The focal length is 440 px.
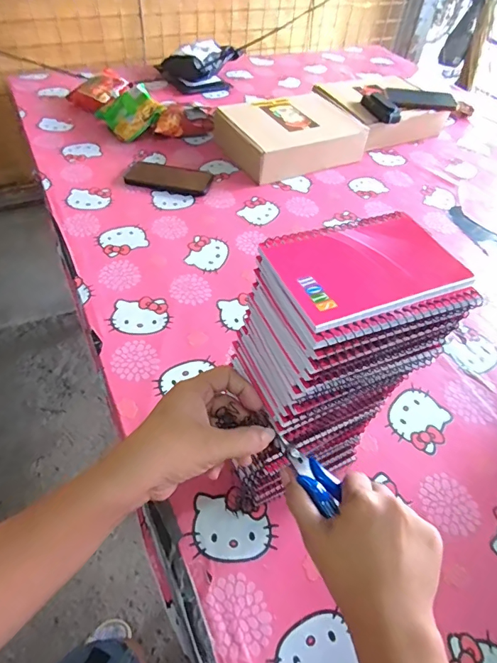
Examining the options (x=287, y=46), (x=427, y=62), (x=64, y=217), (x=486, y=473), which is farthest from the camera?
(x=427, y=62)

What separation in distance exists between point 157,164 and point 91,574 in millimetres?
1059

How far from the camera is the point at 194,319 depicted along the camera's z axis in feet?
2.099

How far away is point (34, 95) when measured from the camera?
1064 mm

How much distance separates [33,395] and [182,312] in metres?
1.071

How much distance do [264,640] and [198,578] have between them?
0.079 meters

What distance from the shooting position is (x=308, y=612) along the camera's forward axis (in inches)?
16.11

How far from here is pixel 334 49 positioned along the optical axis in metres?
1.540

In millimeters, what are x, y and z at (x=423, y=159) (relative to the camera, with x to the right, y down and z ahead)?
(405, -398, 1016)

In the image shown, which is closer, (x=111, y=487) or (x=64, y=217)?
(x=111, y=487)

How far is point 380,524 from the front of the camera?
286 millimetres

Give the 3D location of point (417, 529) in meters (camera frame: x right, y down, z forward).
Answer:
(0.113, 0.132, 0.293)

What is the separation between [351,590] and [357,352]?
151 millimetres

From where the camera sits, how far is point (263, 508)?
1.533 feet

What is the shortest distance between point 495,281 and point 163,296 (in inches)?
22.29

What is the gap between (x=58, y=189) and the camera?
0.822m

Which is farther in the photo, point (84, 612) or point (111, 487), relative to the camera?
point (84, 612)

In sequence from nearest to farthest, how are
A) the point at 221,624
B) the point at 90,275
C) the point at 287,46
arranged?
1. the point at 221,624
2. the point at 90,275
3. the point at 287,46

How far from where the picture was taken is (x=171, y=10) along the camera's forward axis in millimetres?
1224

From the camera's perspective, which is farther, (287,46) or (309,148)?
(287,46)

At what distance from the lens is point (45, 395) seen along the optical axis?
1.494m

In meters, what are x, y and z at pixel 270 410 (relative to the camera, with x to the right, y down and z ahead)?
(0.018, 0.063, 0.350)

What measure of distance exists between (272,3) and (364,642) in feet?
5.308
